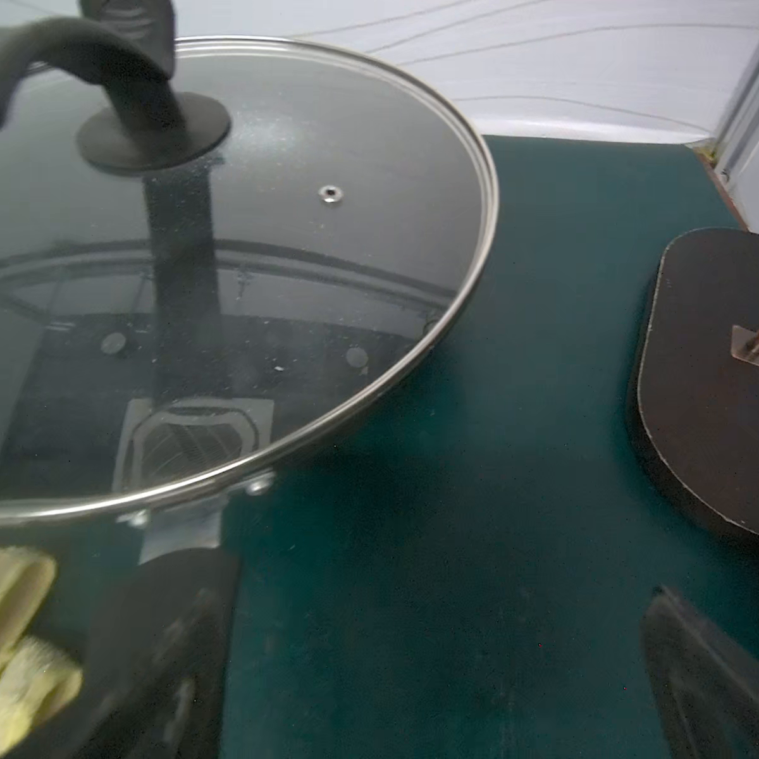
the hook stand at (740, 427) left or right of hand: right
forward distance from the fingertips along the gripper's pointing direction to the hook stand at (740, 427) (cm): 12.5
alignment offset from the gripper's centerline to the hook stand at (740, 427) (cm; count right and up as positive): 16.4, -3.5
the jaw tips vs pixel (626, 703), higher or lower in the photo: higher
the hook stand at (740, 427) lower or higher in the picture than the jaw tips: higher
